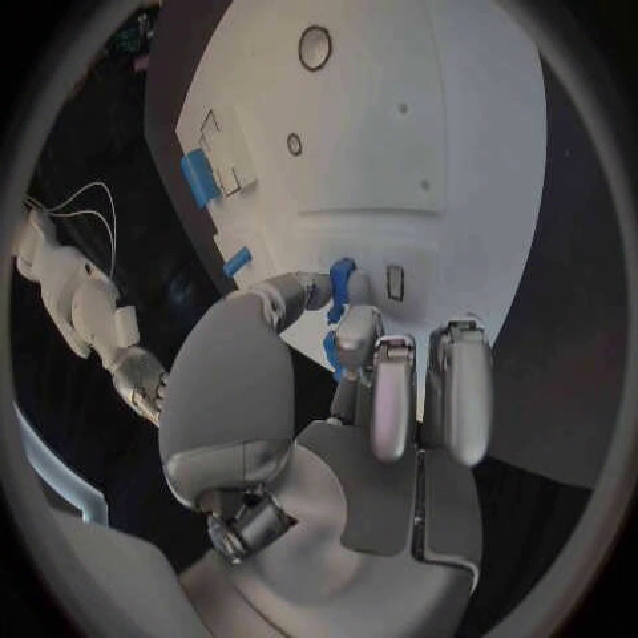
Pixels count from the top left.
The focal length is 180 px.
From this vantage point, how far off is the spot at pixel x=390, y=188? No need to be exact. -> 86 millimetres
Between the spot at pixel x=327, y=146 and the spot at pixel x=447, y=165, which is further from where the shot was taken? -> the spot at pixel x=327, y=146
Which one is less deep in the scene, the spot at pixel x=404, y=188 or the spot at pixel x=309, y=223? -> the spot at pixel x=404, y=188
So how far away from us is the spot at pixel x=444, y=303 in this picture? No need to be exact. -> 106 millimetres
